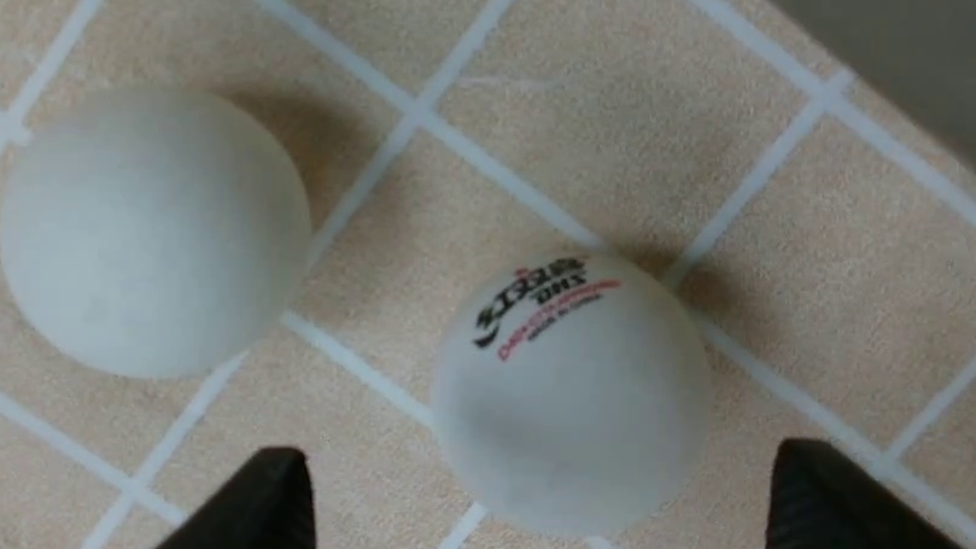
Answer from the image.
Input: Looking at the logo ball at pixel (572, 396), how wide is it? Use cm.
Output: approximately 4 centimetres
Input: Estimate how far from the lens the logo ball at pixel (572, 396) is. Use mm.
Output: approximately 137 millimetres
